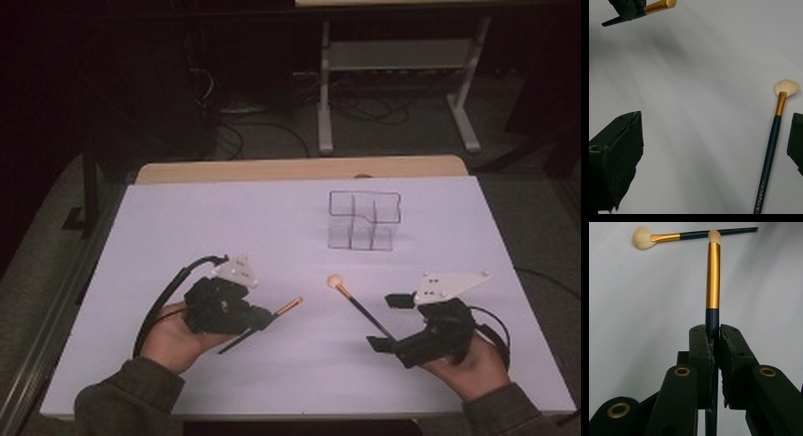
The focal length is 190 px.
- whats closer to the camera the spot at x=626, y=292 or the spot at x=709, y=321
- the spot at x=709, y=321
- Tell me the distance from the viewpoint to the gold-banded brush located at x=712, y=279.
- approx. 3.4 inches
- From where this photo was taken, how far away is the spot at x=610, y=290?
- approx. 8.2 inches
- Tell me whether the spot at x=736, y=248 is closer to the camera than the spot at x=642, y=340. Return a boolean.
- false
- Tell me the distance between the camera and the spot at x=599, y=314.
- approx. 7.8 inches
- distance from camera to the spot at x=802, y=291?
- approx. 9.4 inches
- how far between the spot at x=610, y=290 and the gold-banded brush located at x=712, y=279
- approx. 6.2 inches
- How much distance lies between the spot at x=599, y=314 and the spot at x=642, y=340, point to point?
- approx. 2.1 inches
